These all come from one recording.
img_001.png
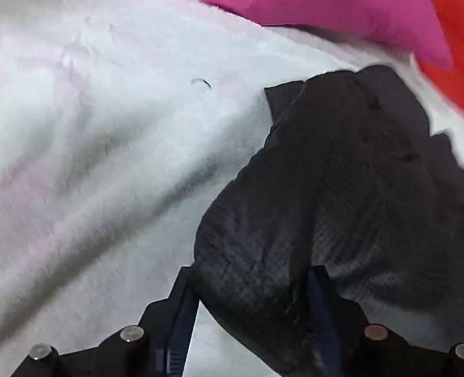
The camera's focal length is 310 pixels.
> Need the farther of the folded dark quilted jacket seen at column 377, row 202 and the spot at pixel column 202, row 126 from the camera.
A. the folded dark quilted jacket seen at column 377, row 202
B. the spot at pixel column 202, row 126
B
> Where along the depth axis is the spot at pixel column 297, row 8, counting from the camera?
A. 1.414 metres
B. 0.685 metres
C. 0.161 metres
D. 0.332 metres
D
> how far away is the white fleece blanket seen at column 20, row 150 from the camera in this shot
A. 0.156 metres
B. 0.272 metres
A
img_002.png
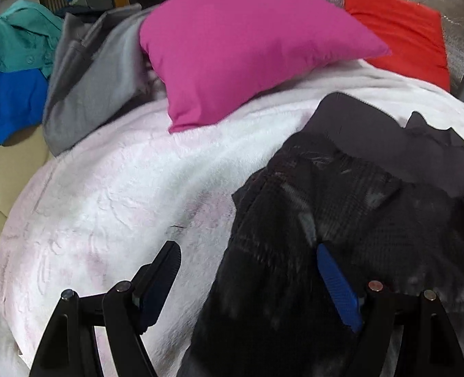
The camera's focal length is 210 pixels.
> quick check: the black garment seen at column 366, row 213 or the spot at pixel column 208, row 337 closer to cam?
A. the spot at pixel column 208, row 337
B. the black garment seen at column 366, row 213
A
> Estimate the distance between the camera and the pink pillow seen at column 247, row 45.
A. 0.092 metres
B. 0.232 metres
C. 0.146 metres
B
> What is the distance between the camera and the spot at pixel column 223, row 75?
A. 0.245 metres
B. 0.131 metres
A
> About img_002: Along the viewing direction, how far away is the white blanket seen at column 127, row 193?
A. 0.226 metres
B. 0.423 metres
A
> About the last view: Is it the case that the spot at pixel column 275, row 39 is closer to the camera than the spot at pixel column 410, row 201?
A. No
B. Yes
A
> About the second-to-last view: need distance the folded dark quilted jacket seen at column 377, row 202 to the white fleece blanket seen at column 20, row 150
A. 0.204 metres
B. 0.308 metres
A
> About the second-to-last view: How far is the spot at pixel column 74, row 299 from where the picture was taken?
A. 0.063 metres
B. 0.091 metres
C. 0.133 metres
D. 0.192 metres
C
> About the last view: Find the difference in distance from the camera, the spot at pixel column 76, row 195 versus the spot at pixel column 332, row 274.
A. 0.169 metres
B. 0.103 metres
A
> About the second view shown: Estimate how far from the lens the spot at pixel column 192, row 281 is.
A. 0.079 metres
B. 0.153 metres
B
